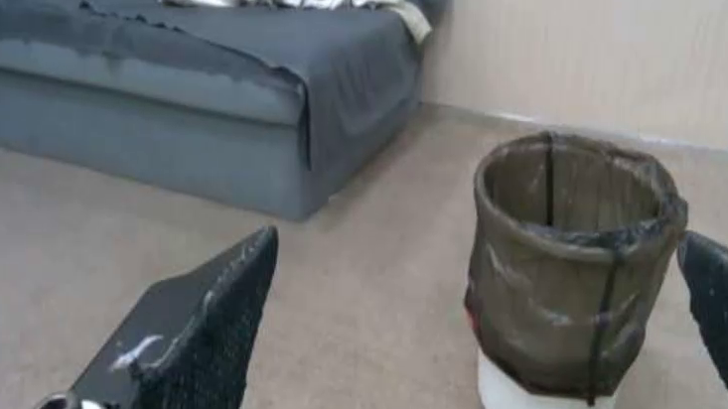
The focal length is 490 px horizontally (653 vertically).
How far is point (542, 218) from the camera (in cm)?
72.7
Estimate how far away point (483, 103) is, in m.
1.603
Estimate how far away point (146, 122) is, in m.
1.078
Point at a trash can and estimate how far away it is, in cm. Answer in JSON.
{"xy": [571, 295], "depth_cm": 52.2}
